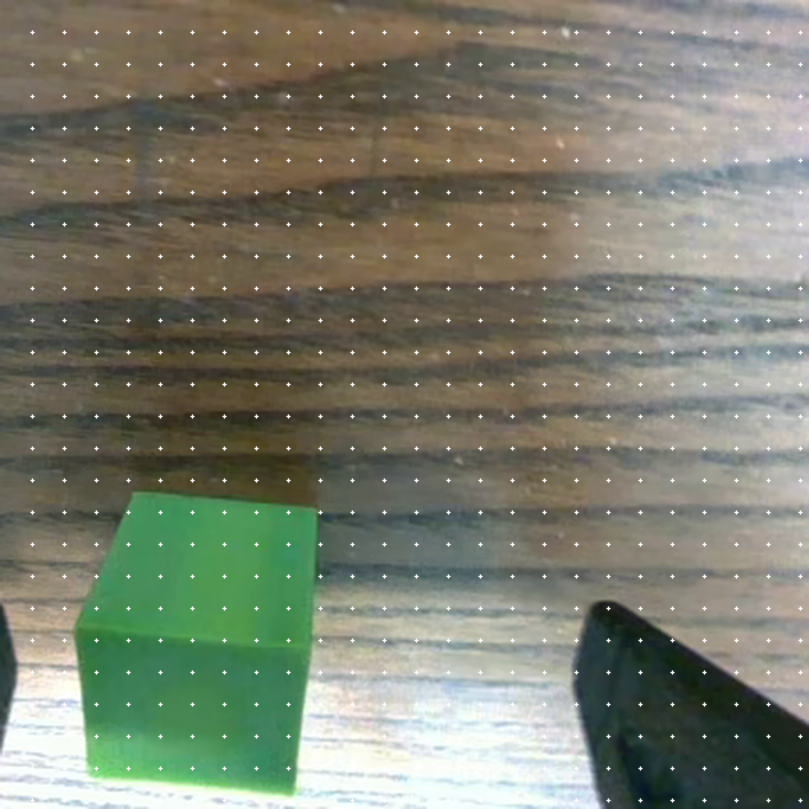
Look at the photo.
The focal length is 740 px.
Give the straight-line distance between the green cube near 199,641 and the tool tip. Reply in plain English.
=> Distance from the fingertips to the green cube near 199,641: 0.9 inches.
